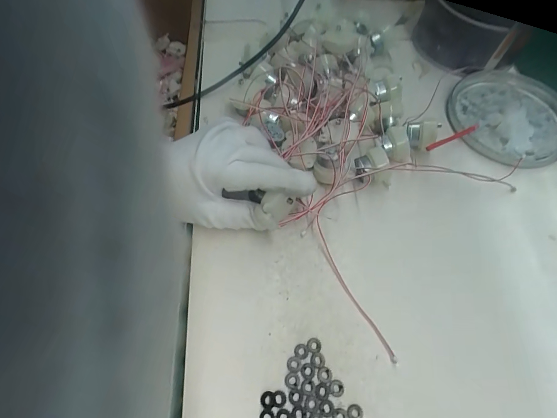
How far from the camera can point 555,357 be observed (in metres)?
0.24

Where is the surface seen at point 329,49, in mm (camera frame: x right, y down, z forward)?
(55, -172, 348)

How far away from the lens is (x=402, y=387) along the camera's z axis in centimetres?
23.1

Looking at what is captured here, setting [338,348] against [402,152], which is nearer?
[338,348]

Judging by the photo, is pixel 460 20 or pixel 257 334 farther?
pixel 460 20

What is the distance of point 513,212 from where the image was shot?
29.7 cm

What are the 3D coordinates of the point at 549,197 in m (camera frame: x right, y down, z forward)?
(0.261, -0.010, 0.309)

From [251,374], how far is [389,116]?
10.25 inches

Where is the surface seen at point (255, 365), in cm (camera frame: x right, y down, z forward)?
(-1.6, 11.0, 22.8)

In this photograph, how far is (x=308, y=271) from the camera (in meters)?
0.27

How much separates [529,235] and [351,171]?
168 millimetres

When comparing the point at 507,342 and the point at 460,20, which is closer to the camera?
the point at 507,342

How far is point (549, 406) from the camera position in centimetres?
22.9

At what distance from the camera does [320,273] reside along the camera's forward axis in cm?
26.5

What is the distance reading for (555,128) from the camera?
14.04 inches

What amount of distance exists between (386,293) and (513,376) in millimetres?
105

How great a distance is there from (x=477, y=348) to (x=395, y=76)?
0.26m

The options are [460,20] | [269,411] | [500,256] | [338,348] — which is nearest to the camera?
[269,411]

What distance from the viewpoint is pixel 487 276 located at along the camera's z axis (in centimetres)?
27.8

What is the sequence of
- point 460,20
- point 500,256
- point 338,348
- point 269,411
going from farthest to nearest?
point 460,20 > point 500,256 > point 338,348 > point 269,411

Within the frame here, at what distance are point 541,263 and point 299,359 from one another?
22.5 cm

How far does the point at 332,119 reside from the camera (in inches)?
12.26

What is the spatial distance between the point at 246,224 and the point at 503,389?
0.23 meters
